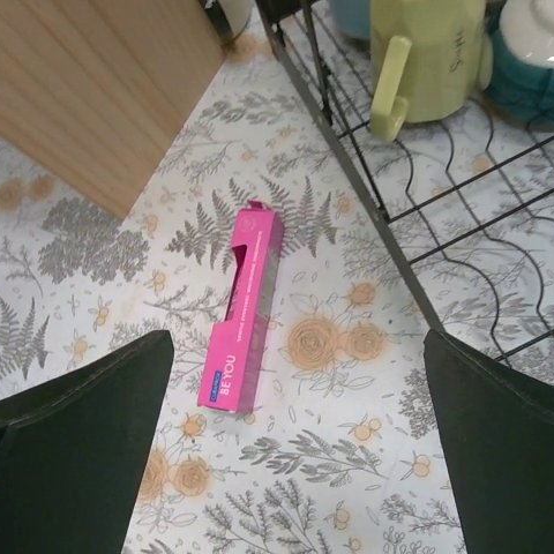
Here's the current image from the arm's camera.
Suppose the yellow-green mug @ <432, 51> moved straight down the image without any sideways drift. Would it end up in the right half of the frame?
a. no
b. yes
b

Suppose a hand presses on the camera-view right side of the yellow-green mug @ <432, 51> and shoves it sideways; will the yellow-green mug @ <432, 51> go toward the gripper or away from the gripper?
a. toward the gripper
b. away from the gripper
a

